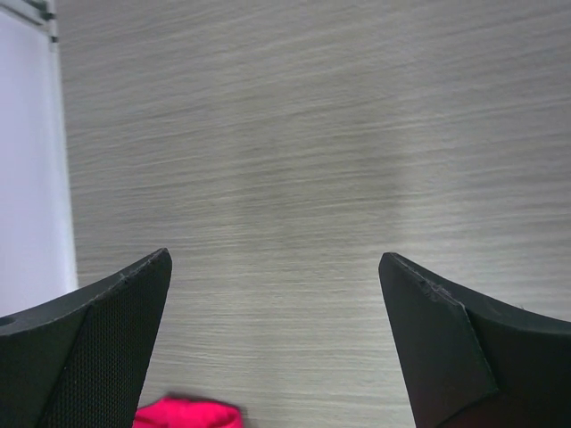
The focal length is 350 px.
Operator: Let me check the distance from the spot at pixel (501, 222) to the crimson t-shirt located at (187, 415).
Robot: About 36.9 cm, straight-line.
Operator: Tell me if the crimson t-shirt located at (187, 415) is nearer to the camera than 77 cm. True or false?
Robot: True.
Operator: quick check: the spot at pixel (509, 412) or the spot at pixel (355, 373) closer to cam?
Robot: The spot at pixel (509, 412) is nearer.
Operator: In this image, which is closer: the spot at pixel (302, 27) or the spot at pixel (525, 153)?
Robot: Looks like the spot at pixel (525, 153).
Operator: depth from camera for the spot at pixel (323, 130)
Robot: 34.3 cm or so.
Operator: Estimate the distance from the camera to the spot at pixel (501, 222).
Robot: Looks like 30.4 cm.
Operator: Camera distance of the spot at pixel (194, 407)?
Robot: Maybe 37.6 cm.
